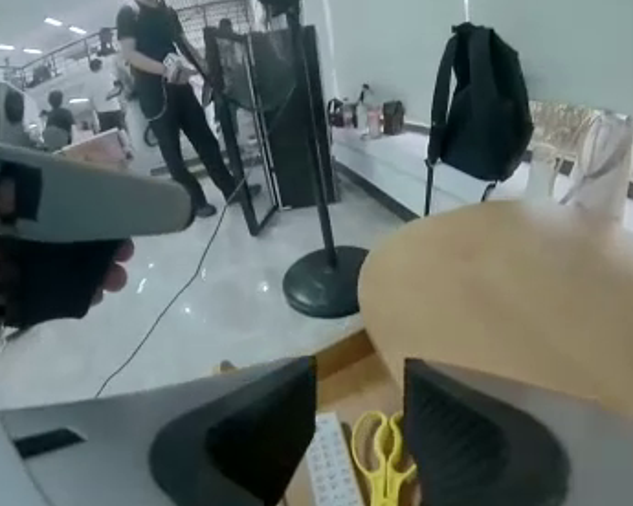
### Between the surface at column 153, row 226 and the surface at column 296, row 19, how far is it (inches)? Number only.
32.2

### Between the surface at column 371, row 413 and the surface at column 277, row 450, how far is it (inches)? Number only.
11.1

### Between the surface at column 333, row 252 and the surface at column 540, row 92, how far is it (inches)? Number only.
35.5

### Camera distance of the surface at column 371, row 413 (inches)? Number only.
12.7

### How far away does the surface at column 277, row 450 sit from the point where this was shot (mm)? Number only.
90

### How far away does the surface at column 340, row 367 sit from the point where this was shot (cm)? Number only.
39.2

